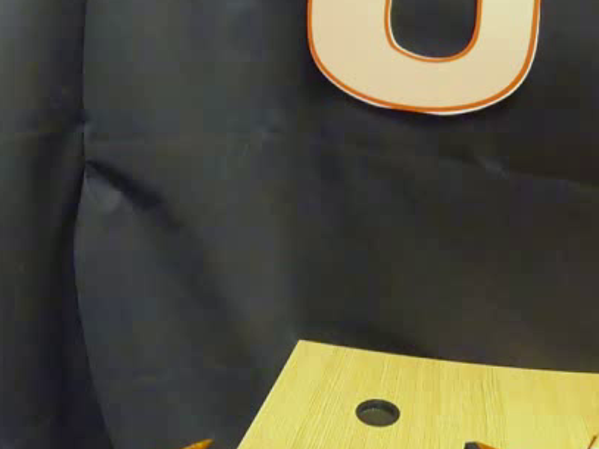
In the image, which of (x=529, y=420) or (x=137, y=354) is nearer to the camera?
(x=529, y=420)

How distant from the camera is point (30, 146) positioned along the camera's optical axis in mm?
495

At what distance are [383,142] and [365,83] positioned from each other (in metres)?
0.087

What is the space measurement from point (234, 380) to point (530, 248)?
19.38 inches

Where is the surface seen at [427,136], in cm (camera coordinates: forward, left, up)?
(54.7, -15.3, 12.3)

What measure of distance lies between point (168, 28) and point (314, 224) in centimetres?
36.1

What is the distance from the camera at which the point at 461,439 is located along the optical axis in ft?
1.587

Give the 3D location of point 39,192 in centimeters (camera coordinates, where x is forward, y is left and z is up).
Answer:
(51.9, 32.3, 5.0)

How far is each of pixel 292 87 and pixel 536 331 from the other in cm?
50.9

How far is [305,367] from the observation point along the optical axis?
2.118 ft

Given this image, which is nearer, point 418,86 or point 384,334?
point 418,86

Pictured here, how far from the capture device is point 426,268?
617 mm

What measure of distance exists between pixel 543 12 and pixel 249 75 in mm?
370

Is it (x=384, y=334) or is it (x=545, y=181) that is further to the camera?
(x=384, y=334)

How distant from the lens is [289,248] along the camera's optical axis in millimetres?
666

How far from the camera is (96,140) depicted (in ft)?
1.877

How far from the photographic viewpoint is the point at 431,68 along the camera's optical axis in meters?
0.509

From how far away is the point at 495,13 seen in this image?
0.454 m

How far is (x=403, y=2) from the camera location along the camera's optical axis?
1.607 ft

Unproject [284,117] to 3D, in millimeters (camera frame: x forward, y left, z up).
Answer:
(603, 21, 160)

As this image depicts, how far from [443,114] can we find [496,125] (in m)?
0.065
